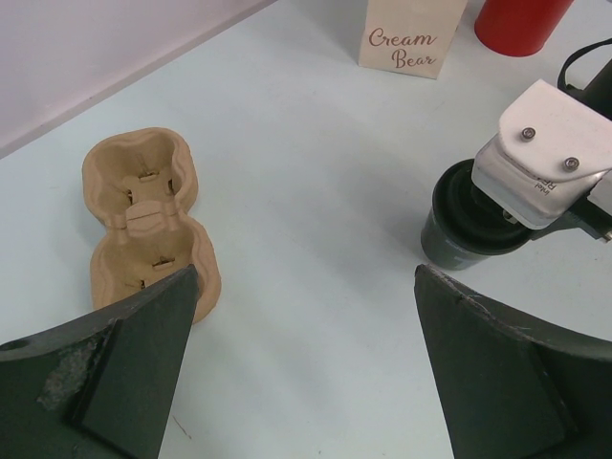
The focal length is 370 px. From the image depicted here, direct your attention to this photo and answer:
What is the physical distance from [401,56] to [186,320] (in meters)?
0.47

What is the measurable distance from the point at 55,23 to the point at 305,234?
36.7cm

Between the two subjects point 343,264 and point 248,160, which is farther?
point 248,160

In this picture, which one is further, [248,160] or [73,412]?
[248,160]

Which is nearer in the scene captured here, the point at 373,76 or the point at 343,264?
the point at 343,264

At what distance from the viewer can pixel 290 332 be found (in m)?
0.37

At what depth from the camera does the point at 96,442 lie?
0.08 meters

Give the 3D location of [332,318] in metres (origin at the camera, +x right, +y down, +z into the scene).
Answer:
(0.023, 0.086, 0.372)

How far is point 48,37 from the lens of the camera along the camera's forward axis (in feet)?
1.38

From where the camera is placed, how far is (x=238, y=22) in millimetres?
563

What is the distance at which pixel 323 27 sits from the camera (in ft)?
1.82

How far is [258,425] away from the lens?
13.01 inches

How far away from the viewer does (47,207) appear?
1.369 ft

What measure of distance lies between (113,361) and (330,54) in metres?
0.53

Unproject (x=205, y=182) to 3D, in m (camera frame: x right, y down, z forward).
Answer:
(-0.122, -0.059, 0.436)

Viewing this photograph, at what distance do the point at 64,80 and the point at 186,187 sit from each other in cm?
26.0

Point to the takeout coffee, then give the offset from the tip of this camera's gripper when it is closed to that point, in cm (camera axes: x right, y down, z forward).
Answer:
[448, 241], offset (12.1, -1.0, 16.9)

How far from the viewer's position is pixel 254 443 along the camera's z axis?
325 mm
